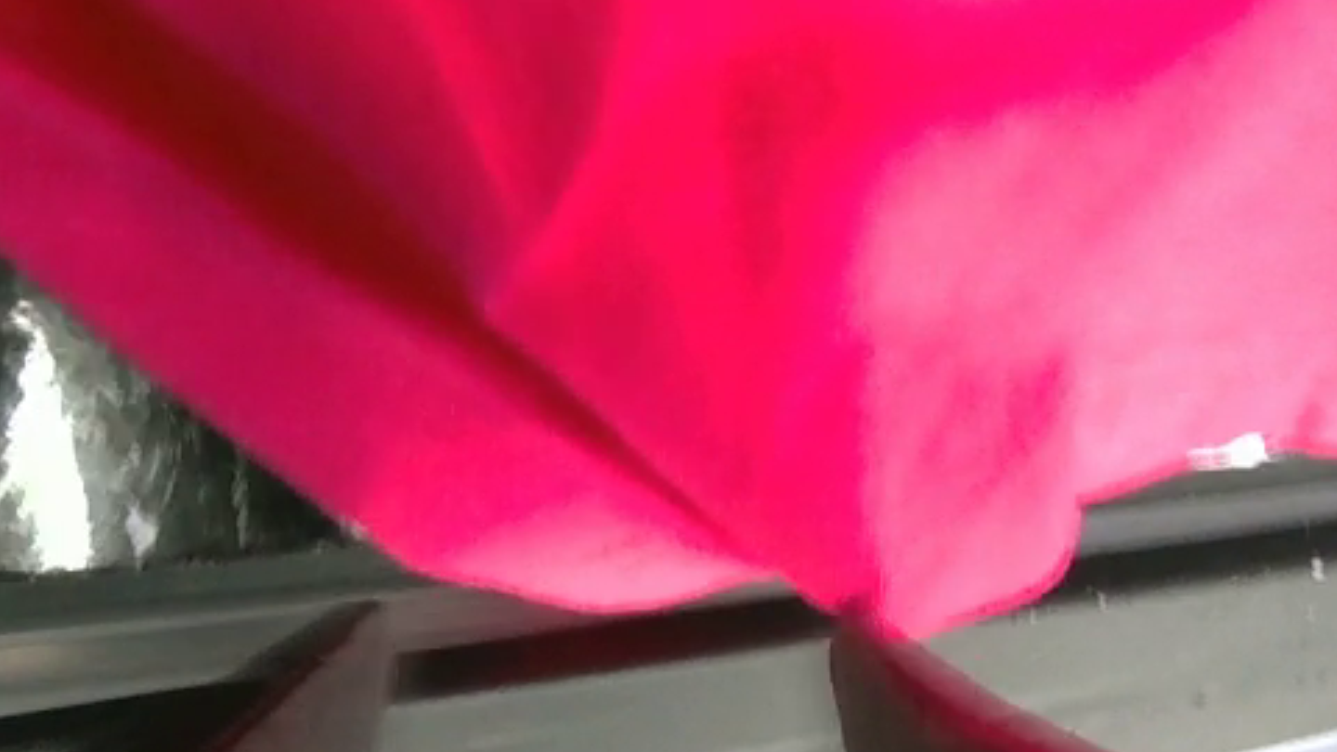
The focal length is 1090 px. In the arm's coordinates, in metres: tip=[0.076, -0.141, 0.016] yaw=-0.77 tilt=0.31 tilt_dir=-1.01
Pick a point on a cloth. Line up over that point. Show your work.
Cloth: pixel (786, 232)
Spot straight below the gripper: (592, 583)
Error right in the image ~ 0.017 m
Error up in the image ~ 0.064 m
Image right, in the arm's axes = (cos(yaw), sin(yaw)) = (cos(-0.77), sin(-0.77)) = (0.718, -0.696)
Image up, in the arm's axes = (-sin(yaw), cos(yaw)) = (0.696, 0.718)
Move = error right * image right + error up * image up = 0.017 * (0.718, -0.696) + 0.064 * (0.696, 0.718) = (0.057, 0.034) m
Goal = tip + move = (0.076, -0.141) + (0.057, 0.034) = (0.133, -0.107) m
Distance to move = sqrt(0.057**2 + 0.034**2) = 0.066 m
Lined up before the move (within 0.02 m)? 0.066 >= 0.02, so no
